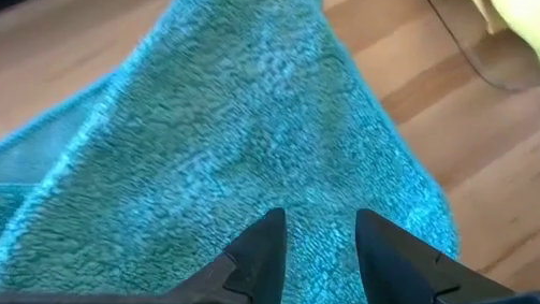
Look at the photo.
farther from camera: the point at (514, 60) or the point at (163, 251)?
Answer: the point at (514, 60)
What's the distance to the point at (380, 19) from the camera position? [centimeters]
Answer: 18.1 centimetres
I'd like the distance from the camera to the point at (213, 62). [centimeters]
Answer: 16.3 centimetres
Not the pixel distance, the real one: how far is the point at (514, 60) from the point at (380, 19)? [centimeters]
Answer: 7.9 centimetres
Need depth of the point at (351, 87) from the camera. [centimeters]
Answer: 17.1 centimetres
Give me the range from the camera to the point at (136, 1). [centimeters]
Answer: 17.2 centimetres
Give me the direct distance from the point at (163, 251) to the point at (213, 62). [centimeters]
Answer: 8.6 centimetres
how far the point at (538, 222) from the point at (351, 87)
[centimeters]
Answer: 12.3 centimetres
